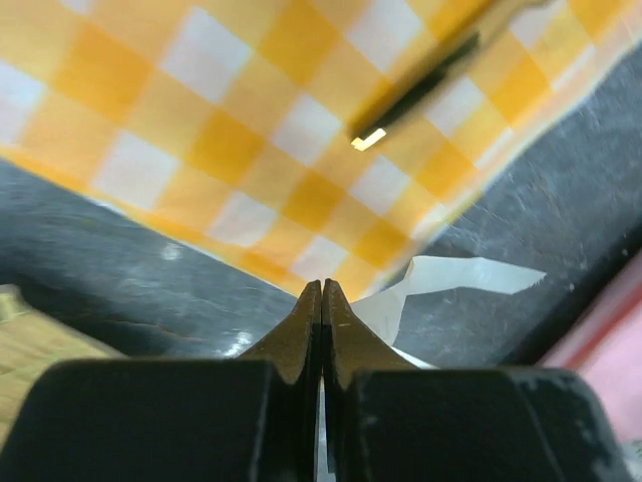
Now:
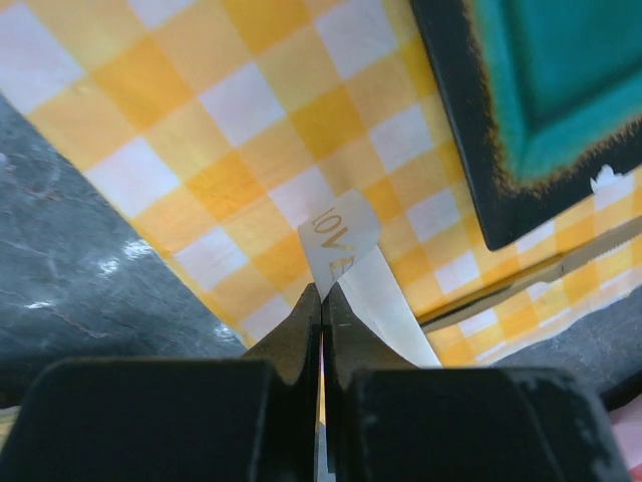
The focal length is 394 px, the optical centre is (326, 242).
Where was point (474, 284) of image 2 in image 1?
[422, 43]
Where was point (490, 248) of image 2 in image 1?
out of view
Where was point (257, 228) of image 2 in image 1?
[20, 26]
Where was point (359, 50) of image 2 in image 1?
out of view
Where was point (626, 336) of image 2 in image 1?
out of view
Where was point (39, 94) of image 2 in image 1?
out of view
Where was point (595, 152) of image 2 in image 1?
out of view
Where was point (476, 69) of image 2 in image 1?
out of view
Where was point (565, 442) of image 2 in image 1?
on the gripper
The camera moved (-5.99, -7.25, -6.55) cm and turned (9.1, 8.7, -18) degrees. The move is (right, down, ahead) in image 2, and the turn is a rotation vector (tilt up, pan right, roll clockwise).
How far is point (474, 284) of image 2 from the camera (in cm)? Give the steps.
In image 1: (422, 43)
Lens distortion: small
Without the rotation = (422, 43) rotated by (-9.1, -8.7, 18) degrees = (400, 147)
Shift in y = 147 - 284 = -137 px
Pixels from centre = 147 - 242 = -95 px
Depth = (focal length · move down - pixels from centre · move ahead) / shift = (394 · (-7.25) - (-95) · (-6.55)) / (-137) = (-2856.5 - 622.25) / (-137) = -3478.75 / (-137) = 25.4 cm
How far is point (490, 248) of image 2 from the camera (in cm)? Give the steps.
In image 1: out of view, so can't triangulate
Depth ≈ 20.3 cm
